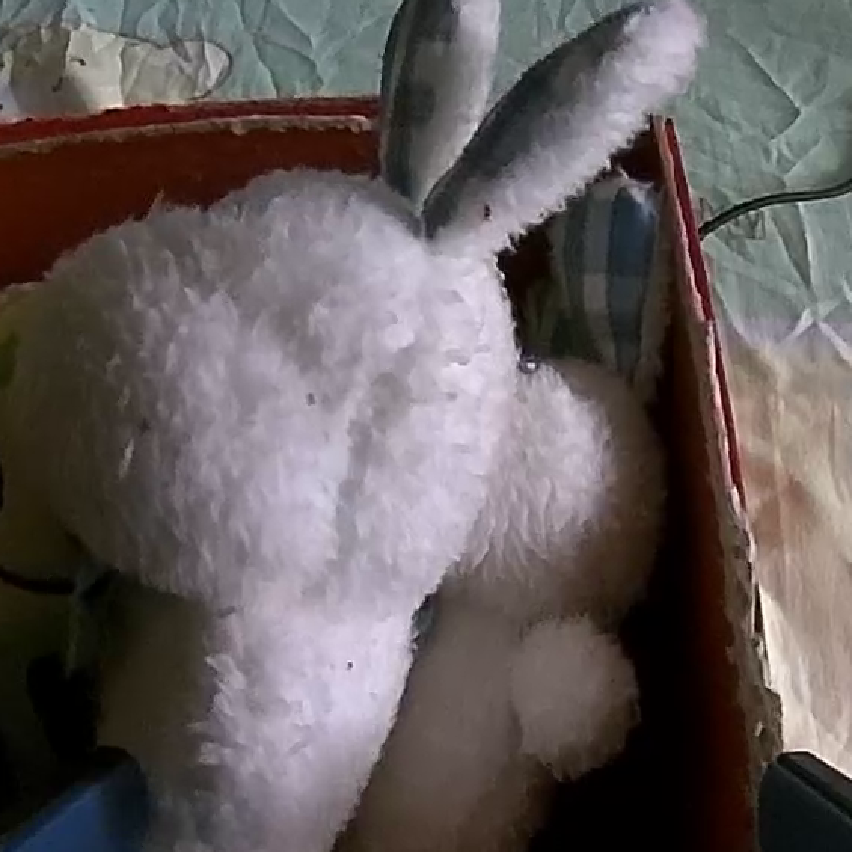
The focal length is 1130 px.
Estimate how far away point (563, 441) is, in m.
0.190
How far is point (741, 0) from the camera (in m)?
0.492
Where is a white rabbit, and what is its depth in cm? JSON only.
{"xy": [269, 388], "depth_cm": 13.5}
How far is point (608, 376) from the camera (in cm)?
21.6
